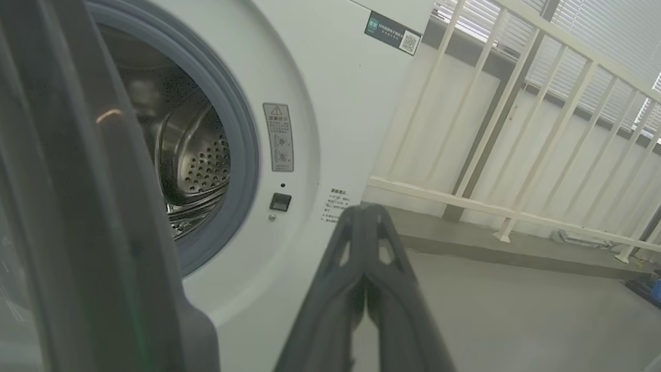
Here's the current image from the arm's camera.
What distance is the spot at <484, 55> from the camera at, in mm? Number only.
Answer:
1110
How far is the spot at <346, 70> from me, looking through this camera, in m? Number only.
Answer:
0.358
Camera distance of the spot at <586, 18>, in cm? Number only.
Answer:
117.9
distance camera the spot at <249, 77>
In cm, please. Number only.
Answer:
35.3
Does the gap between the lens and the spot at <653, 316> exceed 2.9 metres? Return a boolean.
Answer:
False
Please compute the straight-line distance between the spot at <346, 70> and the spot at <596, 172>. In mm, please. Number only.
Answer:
1531
